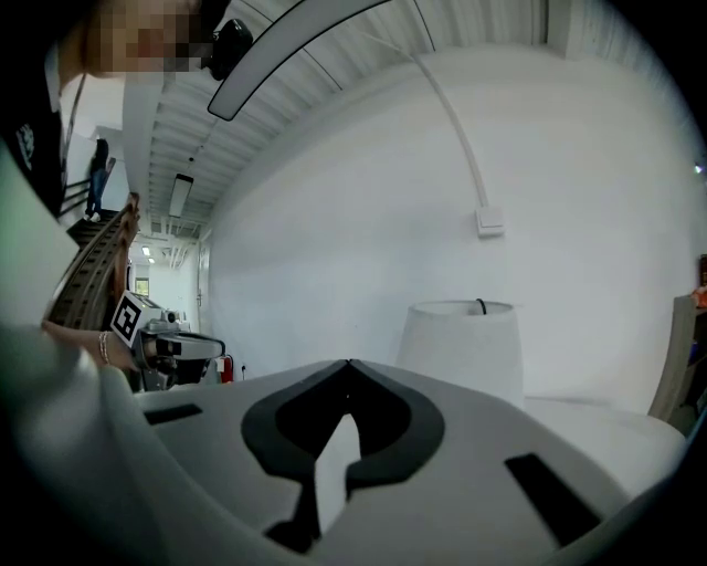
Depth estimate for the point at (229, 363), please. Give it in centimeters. 158.7
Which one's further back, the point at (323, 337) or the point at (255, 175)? point at (255, 175)
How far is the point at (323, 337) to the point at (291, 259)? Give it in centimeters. 52.1
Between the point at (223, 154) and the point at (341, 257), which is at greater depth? point at (223, 154)
